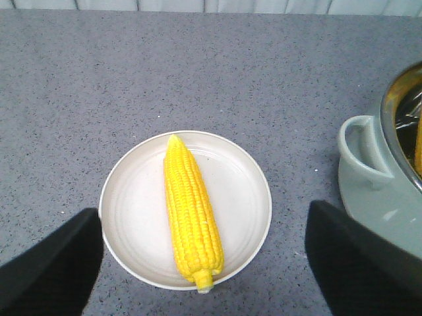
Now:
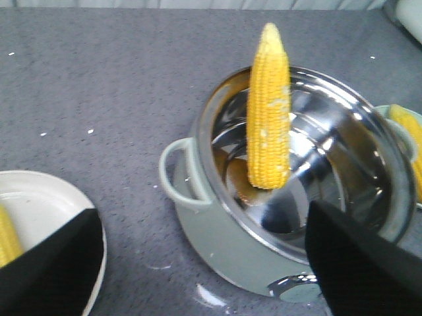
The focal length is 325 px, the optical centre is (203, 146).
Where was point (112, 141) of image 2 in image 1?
[277, 124]
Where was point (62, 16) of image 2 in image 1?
[241, 20]
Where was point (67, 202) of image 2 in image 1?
[238, 166]
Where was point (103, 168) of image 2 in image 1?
[268, 146]
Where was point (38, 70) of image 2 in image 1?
[220, 61]
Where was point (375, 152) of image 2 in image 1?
out of view
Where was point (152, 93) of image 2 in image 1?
[317, 88]
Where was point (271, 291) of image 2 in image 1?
out of view
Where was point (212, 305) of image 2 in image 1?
hidden
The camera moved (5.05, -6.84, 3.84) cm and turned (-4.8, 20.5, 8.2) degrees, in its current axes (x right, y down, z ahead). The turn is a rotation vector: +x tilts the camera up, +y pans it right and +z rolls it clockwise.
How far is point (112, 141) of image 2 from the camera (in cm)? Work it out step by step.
Same point in image 1: (277, 124)
Lens distortion: small
Corrected for the turn = (277, 124) rotated by (4.8, -20.5, -8.2) degrees = (154, 95)
Parallax in y = 95 - 141 = -46 px
Pixels from centre = 95 - 146 = -51 px
Depth = (focal length × move down - pixels from centre × move ahead) / parallax = (325 × (-6.84) - (-51) × 3.84) / (-46) = (-2223 - (-195.84)) / (-46) = -2027.16 / (-46) = 44.1 cm
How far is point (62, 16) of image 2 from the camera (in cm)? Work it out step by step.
Same point in image 1: (241, 20)
Lens distortion: small
Corrected for the turn = (241, 20) rotated by (4.8, -20.5, -8.2) degrees = (100, -13)
Parallax in x = 100 - 62 = 38 px
Pixels from centre = 100 - 203 = -103 px
Depth = (focal length × move right - pixels from centre × move ahead) / parallax = (325 × 5.05 - (-103) × 3.84) / 38 = (1641.25 - (-395.52)) / 38 = 2036.77 / 38 = 53.6 cm
